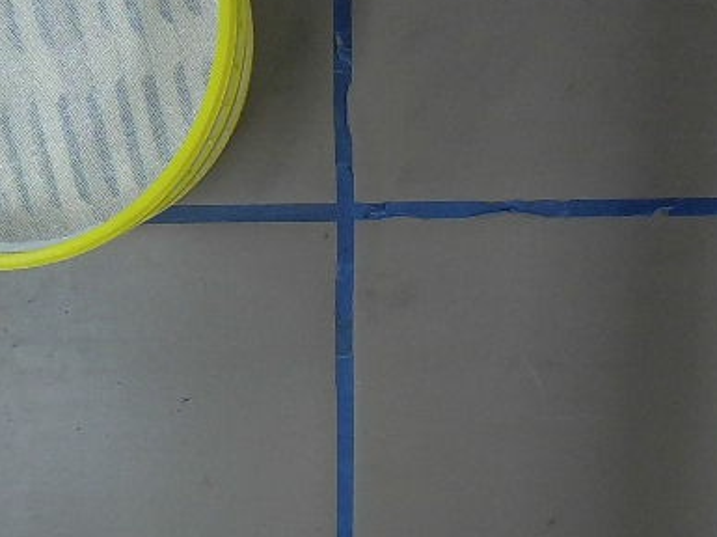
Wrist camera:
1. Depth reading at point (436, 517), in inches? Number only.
20.5
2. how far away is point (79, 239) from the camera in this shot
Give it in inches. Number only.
14.4
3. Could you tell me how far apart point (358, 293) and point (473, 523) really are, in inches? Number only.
6.2
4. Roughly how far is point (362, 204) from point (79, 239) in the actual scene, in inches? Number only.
6.9
